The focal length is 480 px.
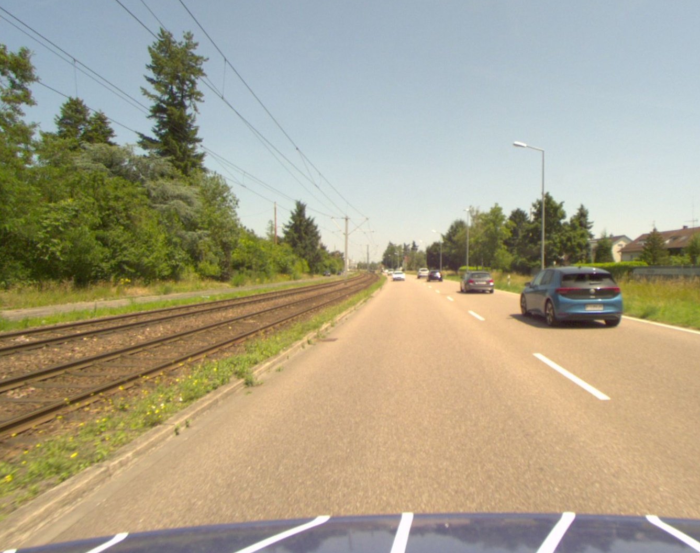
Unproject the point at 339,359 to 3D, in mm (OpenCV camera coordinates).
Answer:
(-151, 1613, 9288)

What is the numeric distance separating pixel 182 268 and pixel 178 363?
28931 mm

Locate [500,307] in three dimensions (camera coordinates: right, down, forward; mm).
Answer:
(6129, 1279, 18551)

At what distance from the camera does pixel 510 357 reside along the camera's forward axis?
27.9 feet

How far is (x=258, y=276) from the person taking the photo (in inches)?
2107

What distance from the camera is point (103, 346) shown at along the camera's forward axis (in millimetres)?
11087

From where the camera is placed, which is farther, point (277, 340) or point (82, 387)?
point (277, 340)

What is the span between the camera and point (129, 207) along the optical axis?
30447mm

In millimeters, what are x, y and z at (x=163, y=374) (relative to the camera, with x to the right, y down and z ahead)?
(-2792, 1502, 7710)

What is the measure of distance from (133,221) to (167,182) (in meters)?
15.3

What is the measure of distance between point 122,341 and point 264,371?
5.54 metres

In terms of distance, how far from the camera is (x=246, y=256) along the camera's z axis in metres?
54.4

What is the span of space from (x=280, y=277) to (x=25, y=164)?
133ft

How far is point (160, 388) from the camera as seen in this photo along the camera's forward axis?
732 centimetres

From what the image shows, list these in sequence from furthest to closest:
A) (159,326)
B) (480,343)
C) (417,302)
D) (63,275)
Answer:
(63,275) > (417,302) > (159,326) > (480,343)

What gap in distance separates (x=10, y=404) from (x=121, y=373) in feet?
6.23

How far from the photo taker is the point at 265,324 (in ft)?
51.1

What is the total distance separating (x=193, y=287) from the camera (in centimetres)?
3820

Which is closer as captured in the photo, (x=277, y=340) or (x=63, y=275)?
(x=277, y=340)

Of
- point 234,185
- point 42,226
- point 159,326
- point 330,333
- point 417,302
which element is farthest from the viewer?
point 234,185

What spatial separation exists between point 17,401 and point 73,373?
1.27 metres

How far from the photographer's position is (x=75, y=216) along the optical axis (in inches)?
1129
